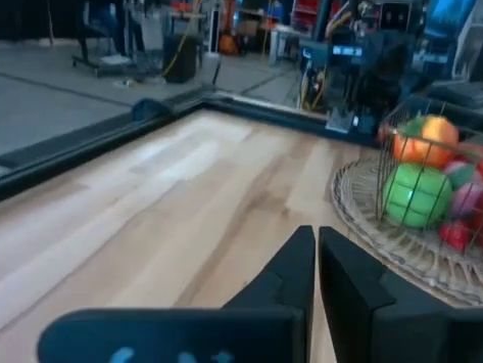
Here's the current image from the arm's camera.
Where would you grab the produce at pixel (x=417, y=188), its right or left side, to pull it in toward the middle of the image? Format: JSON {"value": "left"}
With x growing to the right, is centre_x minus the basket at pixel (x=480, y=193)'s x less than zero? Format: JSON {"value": "yes"}
